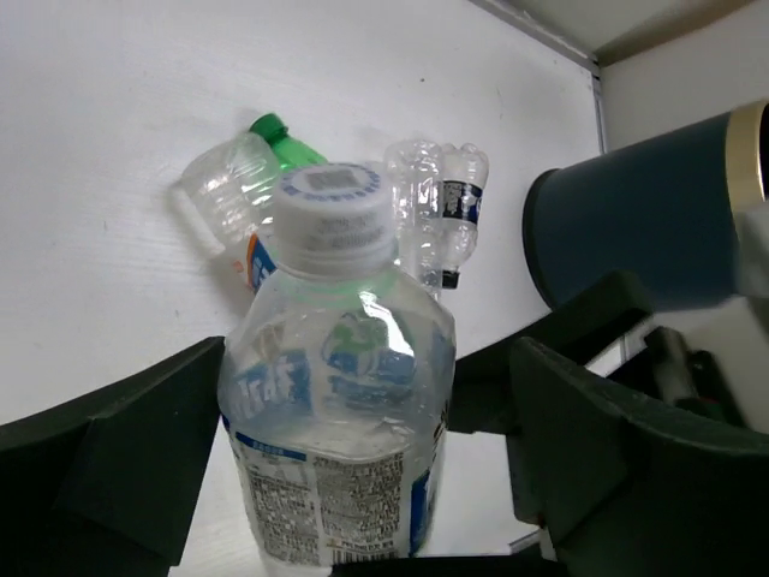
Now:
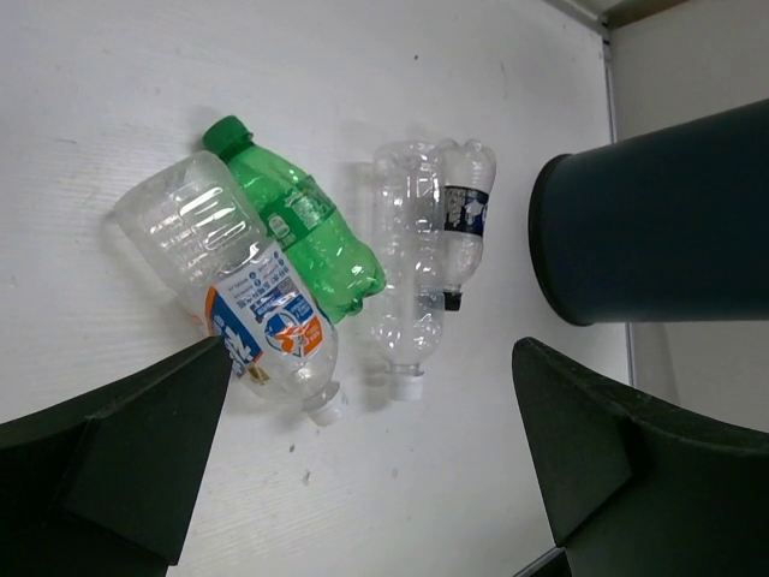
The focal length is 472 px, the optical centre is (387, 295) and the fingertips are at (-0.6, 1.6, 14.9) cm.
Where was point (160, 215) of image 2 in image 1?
[217, 178]
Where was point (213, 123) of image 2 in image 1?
[257, 118]
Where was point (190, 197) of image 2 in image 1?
[241, 166]
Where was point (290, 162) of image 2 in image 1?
[317, 152]
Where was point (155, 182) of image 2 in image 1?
[214, 153]
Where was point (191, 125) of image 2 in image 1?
[240, 121]
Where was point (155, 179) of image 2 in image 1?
[215, 151]
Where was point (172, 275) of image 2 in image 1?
[222, 231]
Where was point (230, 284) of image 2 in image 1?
[268, 234]
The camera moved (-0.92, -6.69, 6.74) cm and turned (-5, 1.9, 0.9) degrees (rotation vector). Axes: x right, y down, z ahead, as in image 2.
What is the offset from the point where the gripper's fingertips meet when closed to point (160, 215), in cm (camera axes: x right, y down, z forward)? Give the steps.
Same point in image 1: (217, 178)
Lens distortion: small
Without the rotation = (217, 178) rotated by (5, -1.9, -0.9) degrees = (192, 134)
Disparity in y = 134 - 215 = -81 px
Pixels from centre = 134 - 295 = -161 px
Depth = (focal length * move down - pixels from centre * move ahead) / disparity = (472 * (-6.69) - (-161) * 6.74) / (-81) = (-3157.68 - (-1085.14)) / (-81) = -2072.54 / (-81) = 25.6 cm
Right of the camera: about -12.5 cm
Down from the camera: about -4.4 cm
Offset = (right, down, depth) - fingertips = (-12.5, -4.4, 25.6) - (-0.6, 1.6, 14.9) = (-11.9, -6.0, 10.7) cm
Would the fingertips close on that exact spot? no
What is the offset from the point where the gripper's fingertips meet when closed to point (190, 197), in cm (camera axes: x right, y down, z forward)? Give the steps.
Same point in image 1: (241, 166)
Lens distortion: small
Without the rotation = (241, 166) rotated by (5, -1.9, -0.9) degrees = (217, 121)
Disparity in y = 121 - 197 = -76 px
Pixels from centre = 121 - 295 = -174 px
Depth = (focal length * move down - pixels from centre * move ahead) / disparity = (472 * (-6.69) - (-174) * 6.74) / (-76) = (-3157.68 - (-1172.76)) / (-76) = -1984.92 / (-76) = 26.1 cm
Right of the camera: about -11.1 cm
Down from the camera: about -5.5 cm
Offset = (right, down, depth) - fingertips = (-11.1, -5.5, 26.1) - (-0.6, 1.6, 14.9) = (-10.5, -7.1, 11.2) cm
Would the fingertips close on that exact spot? no
